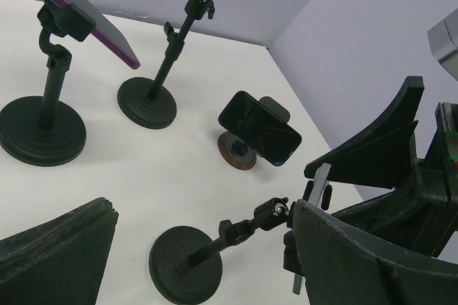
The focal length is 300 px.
How far do I shift left or right to line up with the phone near x=247, y=119? I need it in mm.
right 66
my fingertips and the black base plate near x=188, y=284: how far apart? I need it in mm.
300
Do I correct left or right to get aligned with the low stand near x=145, y=99?
left
In the direction the fingers point, how far is the phone near x=247, y=119 ahead of the jaws? I need it in mm.
336
How far must you still advance to be level with the low stand near x=145, y=99? I need it in mm.
358
